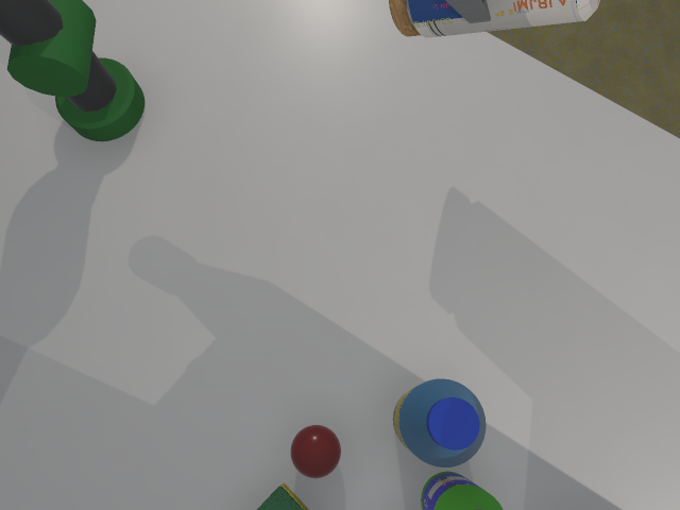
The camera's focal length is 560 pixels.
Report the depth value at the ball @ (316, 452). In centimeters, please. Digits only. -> 45.2
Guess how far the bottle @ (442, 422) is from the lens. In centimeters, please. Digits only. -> 33.1
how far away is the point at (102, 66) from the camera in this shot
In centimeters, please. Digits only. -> 53.8
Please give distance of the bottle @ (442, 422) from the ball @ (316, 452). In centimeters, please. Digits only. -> 15.7
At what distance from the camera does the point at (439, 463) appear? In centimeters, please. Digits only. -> 36.9
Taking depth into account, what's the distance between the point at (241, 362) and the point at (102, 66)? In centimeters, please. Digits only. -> 31.4
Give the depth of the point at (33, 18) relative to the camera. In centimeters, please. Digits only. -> 44.2
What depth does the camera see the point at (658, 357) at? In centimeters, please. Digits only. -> 50.0
